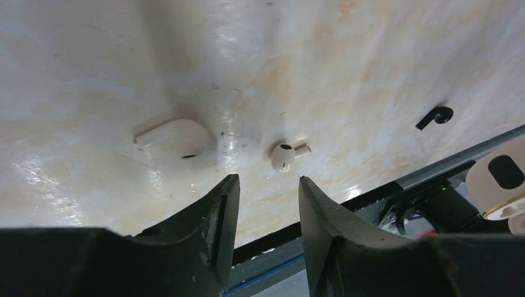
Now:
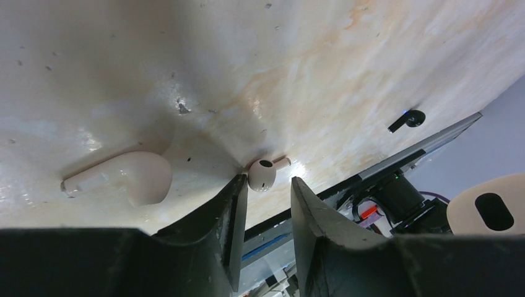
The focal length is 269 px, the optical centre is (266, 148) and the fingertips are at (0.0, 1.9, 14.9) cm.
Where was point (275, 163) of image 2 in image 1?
[296, 149]
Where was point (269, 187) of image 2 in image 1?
[290, 168]
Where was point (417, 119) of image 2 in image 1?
[444, 114]
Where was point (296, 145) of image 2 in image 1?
[316, 132]
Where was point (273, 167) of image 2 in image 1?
[293, 152]
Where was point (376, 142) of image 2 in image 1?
[406, 141]
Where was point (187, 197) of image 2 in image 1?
[222, 173]
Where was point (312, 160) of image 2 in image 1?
[337, 153]
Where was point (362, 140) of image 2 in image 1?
[388, 137]
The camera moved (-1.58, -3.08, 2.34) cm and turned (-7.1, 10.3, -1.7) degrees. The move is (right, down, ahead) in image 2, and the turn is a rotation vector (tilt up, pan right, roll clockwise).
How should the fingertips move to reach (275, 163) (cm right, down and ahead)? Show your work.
Same point in image 1: (296, 149)
Lens distortion: small
With the camera's turn undone = (296, 149) rotated by (7.1, -10.3, 1.7) degrees = (248, 116)
Shift in y = 116 - 163 = -47 px
Pixels from centre = 116 - 148 = -32 px
Depth = (focal length * move down - pixels from centre * move ahead) / shift = (269 * (-3.08) - (-32) * 2.34) / (-47) = (-828.52 - (-74.88)) / (-47) = -753.64 / (-47) = 16.0 cm
Right of the camera = (x - centre x) * depth / focal length = (275 - 266) * 16.0 / 269 = 0.5 cm
Down from the camera = (y - centre y) * depth / focal length = (163 - 148) * 16.0 / 269 = 0.9 cm
Offset = (right, down, depth) - fingertips = (0.5, 0.9, 16.0) - (0.0, 1.9, 14.9) = (0.5, -1.0, 1.1) cm
Would the fingertips close on that exact spot? no
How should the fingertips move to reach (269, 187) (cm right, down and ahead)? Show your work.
Same point in image 1: (290, 168)
Lens distortion: small
With the camera's turn undone = (290, 168) rotated by (7.1, -10.3, 1.7) degrees = (241, 135)
Shift in y = 135 - 187 = -52 px
Pixels from centre = 135 - 148 = -13 px
Depth = (focal length * move down - pixels from centre * move ahead) / shift = (269 * (-3.08) - (-13) * 2.34) / (-52) = (-828.52 - (-30.42)) / (-52) = -798.1 / (-52) = 15.3 cm
Right of the camera = (x - centre x) * depth / focal length = (269 - 266) * 15.3 / 269 = 0.2 cm
Down from the camera = (y - centre y) * depth / focal length = (187 - 148) * 15.3 / 269 = 2.2 cm
Offset = (right, down, depth) - fingertips = (0.2, 2.2, 15.3) - (0.0, 1.9, 14.9) = (0.2, 0.3, 0.4) cm
Would the fingertips close on that exact spot? yes
